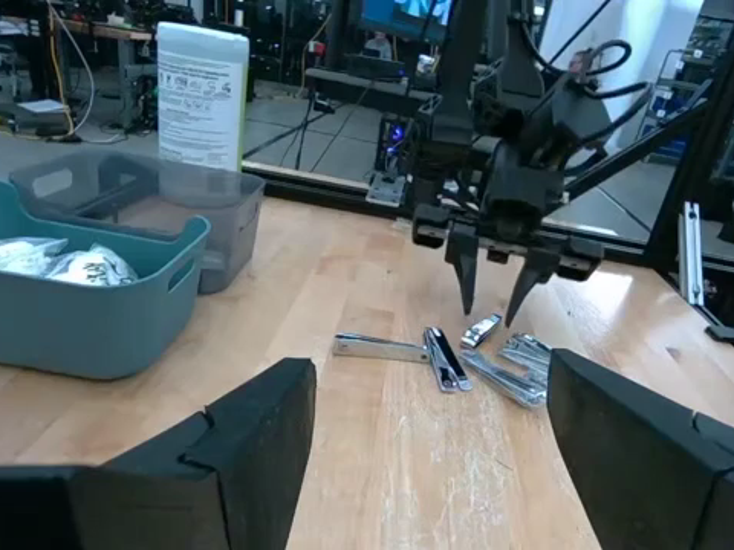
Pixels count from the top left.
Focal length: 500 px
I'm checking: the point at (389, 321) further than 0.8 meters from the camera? No
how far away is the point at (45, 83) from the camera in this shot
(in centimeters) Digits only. 386.9
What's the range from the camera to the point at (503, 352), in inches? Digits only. 17.0
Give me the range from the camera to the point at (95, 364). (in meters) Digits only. 0.319
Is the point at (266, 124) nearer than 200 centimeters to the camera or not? No
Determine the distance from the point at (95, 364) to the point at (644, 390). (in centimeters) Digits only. 32.5
